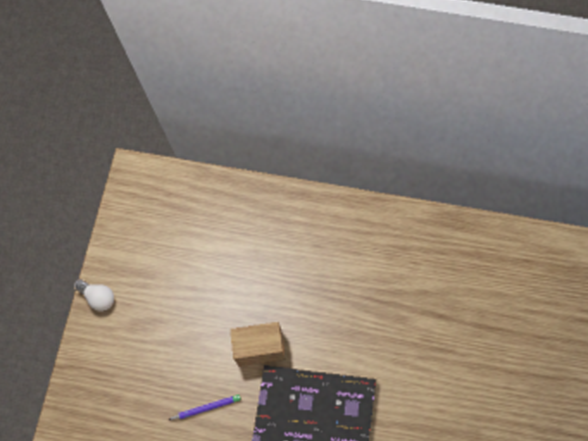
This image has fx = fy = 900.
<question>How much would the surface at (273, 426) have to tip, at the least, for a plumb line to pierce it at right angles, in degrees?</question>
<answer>0°</answer>
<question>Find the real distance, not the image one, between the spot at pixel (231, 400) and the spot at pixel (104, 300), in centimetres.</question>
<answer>21.5 cm</answer>
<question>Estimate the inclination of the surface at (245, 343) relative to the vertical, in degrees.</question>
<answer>90°</answer>
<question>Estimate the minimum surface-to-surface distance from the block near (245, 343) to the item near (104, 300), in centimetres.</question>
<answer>16.8 cm</answer>
